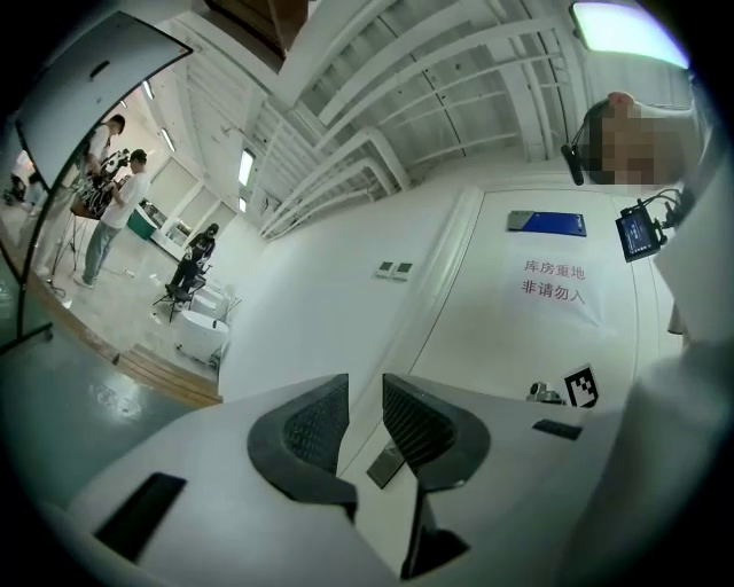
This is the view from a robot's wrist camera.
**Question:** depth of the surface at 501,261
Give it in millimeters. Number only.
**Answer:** 480

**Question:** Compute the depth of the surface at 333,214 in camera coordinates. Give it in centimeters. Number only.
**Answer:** 207.2

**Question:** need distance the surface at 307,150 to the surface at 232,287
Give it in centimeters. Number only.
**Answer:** 453.0

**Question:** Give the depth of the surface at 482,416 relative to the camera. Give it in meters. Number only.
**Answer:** 0.050

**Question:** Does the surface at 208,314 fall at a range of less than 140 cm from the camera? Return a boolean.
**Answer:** False

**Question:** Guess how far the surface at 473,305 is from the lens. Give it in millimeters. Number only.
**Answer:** 474

